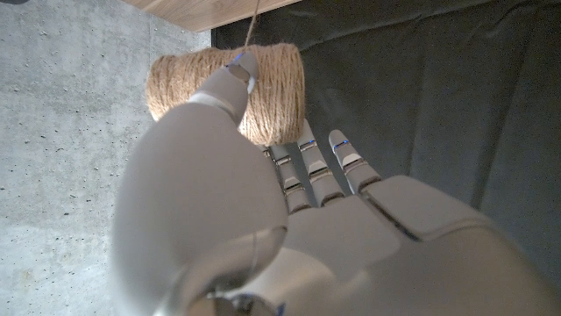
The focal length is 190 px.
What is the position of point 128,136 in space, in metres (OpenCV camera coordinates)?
(-0.505, -0.084, 0.665)

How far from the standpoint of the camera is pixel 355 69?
387mm

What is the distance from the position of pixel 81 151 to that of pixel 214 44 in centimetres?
53.3

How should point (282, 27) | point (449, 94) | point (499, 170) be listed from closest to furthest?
point (499, 170), point (449, 94), point (282, 27)

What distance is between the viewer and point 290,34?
494 mm

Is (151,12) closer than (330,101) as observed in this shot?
No

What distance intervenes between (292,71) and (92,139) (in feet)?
2.439

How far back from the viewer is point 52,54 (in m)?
0.502

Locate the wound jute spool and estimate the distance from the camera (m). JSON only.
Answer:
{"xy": [263, 96], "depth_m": 0.122}

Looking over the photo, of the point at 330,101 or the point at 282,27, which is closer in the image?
the point at 330,101

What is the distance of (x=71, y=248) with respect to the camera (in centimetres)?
60.7

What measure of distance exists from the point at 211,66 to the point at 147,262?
0.119 meters

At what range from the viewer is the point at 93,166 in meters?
0.610

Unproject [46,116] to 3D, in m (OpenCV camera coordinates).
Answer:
(-0.609, -0.114, 0.515)

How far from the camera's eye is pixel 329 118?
43.9cm

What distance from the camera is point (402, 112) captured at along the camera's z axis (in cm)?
33.7

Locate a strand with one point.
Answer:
(253,18)

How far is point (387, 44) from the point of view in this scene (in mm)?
345

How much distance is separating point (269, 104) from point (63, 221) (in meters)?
0.803
